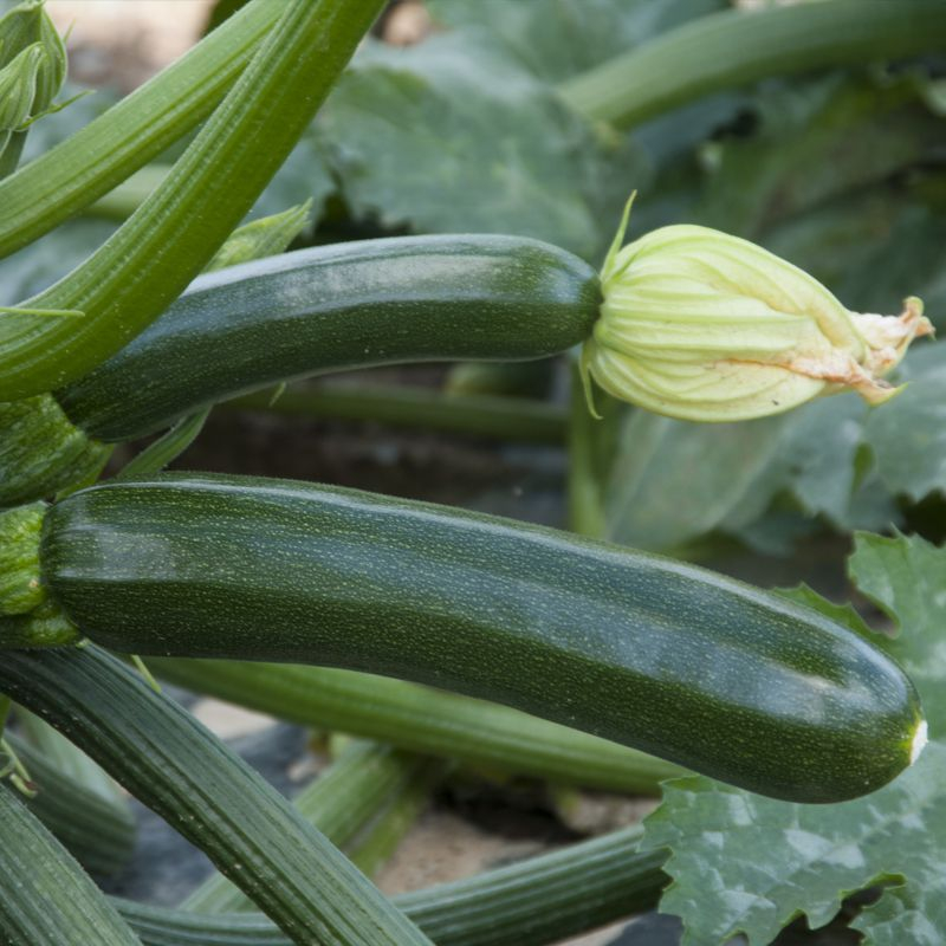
Query: Out of the zucchini at 486,623 and the ridged stem at 422,719, which is closer in?
A: the ridged stem B: the zucchini
Result: B
Query: Out of the spot at 500,396 and the yellow flower, which is closer in?
A: the yellow flower B: the spot at 500,396
Result: A
Query: Out of the spot at 368,328 and the spot at 750,460, which is closer in?
A: the spot at 368,328 B: the spot at 750,460
Result: A
Query: Can you measure the ridged stem at 422,719 to the zucchini at 486,623?
A: 20.8 cm B: 7.1 cm C: 12.2 cm D: 35.6 cm
Result: A
Query: Please tell me the depth of the spot at 501,110 as seen from the camera.
A: 85.9 cm B: 46.1 cm
Result: A
Query: From the yellow flower at 731,330, how far is the spot at 750,460?
A: 46.3 cm B: 15.0 cm C: 21.9 cm D: 31.8 cm
Result: D
Query: Measure how far the spot at 501,110 and the spot at 500,396 are from each other.
A: 44.0 cm B: 82.7 cm C: 23.4 cm D: 155.4 cm
Result: C
